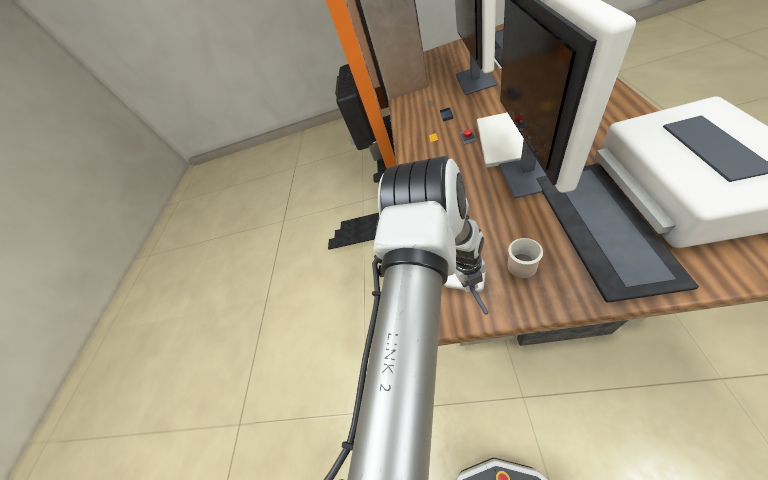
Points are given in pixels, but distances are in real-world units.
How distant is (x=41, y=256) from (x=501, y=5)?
4660 mm

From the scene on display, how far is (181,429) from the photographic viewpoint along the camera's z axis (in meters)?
1.72

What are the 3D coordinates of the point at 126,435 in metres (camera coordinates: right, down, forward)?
(-1.696, 1.288, 1.804)

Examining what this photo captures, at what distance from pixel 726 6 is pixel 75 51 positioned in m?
6.27

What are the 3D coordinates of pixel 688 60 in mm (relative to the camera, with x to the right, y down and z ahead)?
(2520, -1486, 2267)

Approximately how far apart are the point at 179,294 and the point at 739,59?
4945 mm

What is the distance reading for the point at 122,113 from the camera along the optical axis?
123.73 inches

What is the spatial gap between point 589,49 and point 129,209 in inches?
158.40

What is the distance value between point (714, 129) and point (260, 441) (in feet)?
7.67

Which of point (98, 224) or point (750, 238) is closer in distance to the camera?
point (750, 238)

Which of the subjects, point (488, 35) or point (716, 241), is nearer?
point (716, 241)

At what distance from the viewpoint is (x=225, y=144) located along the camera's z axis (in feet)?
12.08

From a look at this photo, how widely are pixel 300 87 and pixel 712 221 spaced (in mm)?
3494

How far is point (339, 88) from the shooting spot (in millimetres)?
2008

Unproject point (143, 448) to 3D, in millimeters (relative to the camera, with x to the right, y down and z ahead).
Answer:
(-1511, 1310, 1721)

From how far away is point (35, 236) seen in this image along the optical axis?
2253 millimetres

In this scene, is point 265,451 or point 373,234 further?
point 373,234

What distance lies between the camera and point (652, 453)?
3.608ft

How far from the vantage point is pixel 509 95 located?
39.36 inches

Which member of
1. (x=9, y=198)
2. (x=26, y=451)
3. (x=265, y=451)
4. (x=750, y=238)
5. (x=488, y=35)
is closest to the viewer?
(x=750, y=238)

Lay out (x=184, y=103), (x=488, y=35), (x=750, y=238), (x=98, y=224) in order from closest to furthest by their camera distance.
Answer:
(x=750, y=238), (x=488, y=35), (x=98, y=224), (x=184, y=103)

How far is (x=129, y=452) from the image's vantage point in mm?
1732

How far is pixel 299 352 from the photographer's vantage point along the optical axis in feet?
5.86
